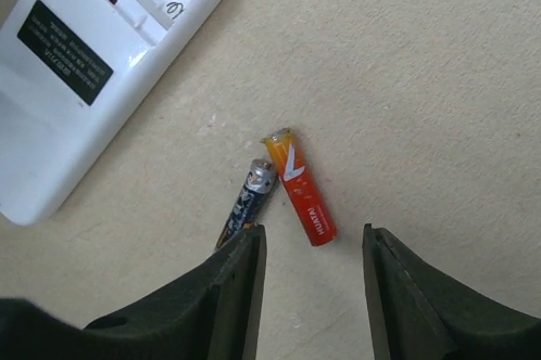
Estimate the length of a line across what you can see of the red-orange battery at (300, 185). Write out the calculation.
True span ≈ 4.3 cm
Edges: (276, 132), (326, 242)
Apparent span = √((326 − 276)² + (242 − 132)²) = 121 px
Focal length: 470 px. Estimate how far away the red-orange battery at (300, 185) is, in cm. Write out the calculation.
Depth = focal length × true span ÷ apparent span = 470 × 4.3 ÷ 121 = 16.7 cm
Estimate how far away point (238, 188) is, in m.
0.179
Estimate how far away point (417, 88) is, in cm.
15.7
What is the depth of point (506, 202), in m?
0.159
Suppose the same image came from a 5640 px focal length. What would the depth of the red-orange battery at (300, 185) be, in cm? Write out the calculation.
Depth = focal length × true span ÷ apparent span = 5640 × 4.3 ÷ 121 = 200.4 cm
